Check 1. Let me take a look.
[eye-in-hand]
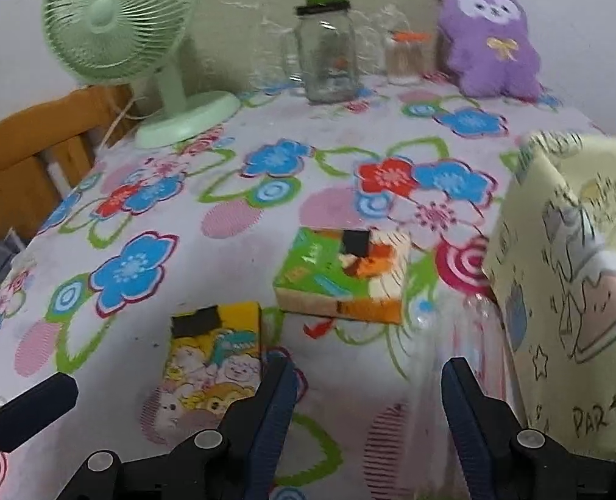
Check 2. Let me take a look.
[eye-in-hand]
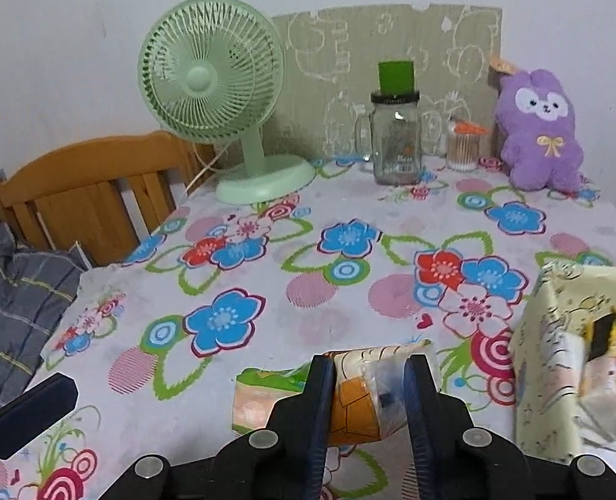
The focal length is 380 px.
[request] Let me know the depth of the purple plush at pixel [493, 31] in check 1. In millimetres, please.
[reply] 404 mm, roughly.
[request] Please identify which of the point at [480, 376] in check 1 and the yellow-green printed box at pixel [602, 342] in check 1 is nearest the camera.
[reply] The yellow-green printed box at pixel [602, 342] in check 1 is closest.
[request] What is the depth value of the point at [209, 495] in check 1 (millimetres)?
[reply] It's roughly 62 mm from the lens.
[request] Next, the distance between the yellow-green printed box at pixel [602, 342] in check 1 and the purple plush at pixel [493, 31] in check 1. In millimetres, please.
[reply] About 495 mm, straight-line.
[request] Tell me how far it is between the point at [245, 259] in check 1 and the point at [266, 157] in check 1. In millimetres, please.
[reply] I get 159 mm.
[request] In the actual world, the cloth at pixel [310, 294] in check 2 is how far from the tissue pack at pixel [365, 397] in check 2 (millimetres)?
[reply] Looks like 267 mm.
